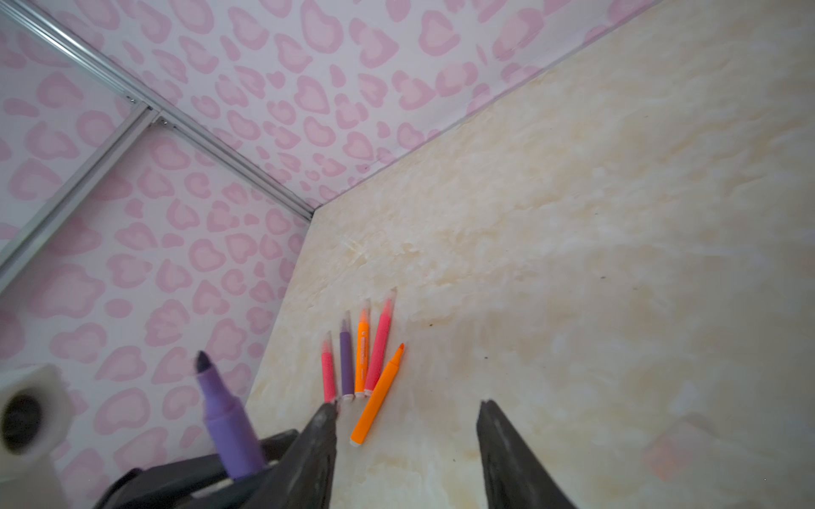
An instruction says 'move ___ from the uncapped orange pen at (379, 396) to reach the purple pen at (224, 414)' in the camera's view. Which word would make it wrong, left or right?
right

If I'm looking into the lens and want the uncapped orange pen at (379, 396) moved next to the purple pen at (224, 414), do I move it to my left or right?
right

